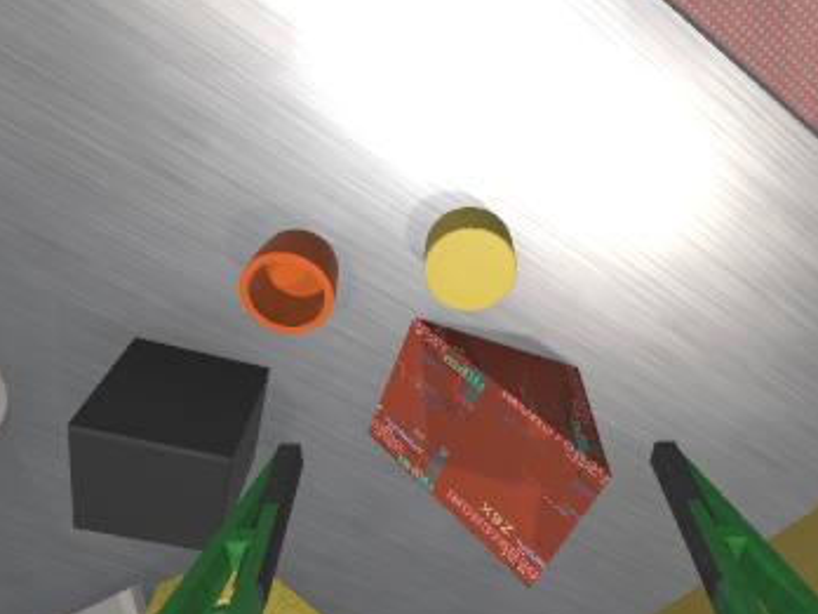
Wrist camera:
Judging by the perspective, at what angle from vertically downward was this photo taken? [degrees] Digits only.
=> 31
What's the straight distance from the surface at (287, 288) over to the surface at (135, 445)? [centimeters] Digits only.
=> 8.0
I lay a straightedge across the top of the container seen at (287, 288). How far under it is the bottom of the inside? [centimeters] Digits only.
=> 2.1
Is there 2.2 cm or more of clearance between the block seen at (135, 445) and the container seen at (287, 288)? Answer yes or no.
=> Yes.
